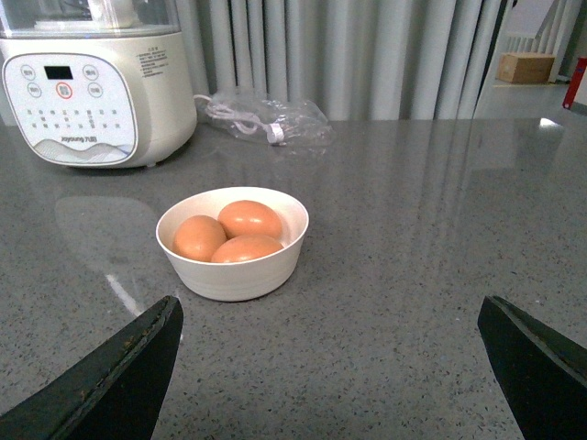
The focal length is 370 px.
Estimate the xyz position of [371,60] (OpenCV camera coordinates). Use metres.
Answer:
(0.146, -0.312, 0.693)

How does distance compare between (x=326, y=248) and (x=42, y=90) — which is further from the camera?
(x=42, y=90)

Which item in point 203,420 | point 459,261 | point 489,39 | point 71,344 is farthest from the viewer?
point 489,39

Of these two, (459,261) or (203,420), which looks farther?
(459,261)

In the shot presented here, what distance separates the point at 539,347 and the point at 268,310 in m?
0.21

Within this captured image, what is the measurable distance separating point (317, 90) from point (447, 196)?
1.315ft

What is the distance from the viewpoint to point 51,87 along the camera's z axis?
16.37 inches

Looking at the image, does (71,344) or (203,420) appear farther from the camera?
(71,344)

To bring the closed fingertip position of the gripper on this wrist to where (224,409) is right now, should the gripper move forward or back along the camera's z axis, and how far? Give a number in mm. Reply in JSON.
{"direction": "forward", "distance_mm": 104}

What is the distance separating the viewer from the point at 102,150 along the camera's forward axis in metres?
0.46

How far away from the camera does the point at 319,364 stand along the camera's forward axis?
0.751 ft

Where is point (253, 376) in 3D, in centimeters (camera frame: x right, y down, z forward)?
(-2.5, 9.3, 22.2)

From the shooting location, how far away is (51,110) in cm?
42.9

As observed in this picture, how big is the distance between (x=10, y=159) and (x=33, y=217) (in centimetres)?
23.2

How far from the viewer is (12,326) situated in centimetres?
25.8

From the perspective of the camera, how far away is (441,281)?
294 millimetres

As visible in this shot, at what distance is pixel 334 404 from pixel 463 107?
690 millimetres

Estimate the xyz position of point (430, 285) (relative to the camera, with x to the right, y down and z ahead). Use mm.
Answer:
(109, 49, 291)

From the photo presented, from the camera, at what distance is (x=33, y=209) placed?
411mm

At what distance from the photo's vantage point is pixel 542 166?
501mm

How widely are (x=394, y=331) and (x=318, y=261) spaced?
0.305 ft

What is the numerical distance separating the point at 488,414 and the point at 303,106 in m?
0.53

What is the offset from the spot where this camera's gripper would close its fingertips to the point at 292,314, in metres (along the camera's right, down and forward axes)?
(-0.009, 0.043, 0.165)

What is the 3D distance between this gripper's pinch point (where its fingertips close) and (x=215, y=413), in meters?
0.14

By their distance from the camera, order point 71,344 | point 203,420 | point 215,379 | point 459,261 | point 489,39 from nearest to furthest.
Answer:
point 203,420, point 215,379, point 71,344, point 459,261, point 489,39

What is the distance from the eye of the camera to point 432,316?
262mm

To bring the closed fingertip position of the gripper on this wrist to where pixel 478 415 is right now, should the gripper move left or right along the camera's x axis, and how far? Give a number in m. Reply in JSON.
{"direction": "right", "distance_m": 0.093}
